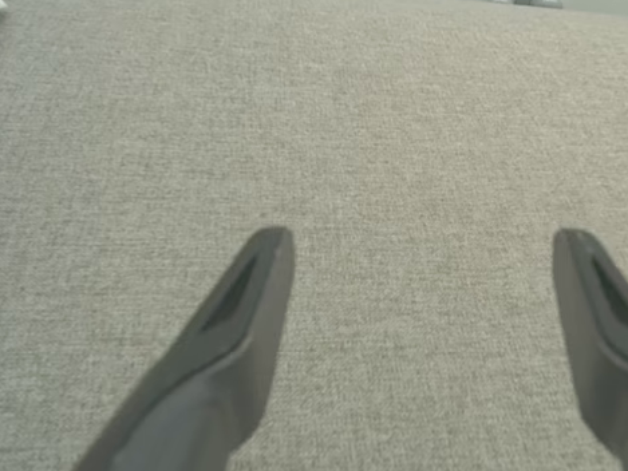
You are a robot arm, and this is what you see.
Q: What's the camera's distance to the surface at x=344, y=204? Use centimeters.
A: 21.1 centimeters
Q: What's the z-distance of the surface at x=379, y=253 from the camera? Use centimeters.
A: 19.7 centimeters
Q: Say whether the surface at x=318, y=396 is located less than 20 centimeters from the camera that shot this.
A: yep
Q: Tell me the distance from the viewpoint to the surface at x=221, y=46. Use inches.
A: 11.0 inches
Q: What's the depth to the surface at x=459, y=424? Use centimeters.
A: 15.9 centimeters
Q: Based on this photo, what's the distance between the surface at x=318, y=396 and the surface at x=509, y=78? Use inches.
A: 7.2 inches
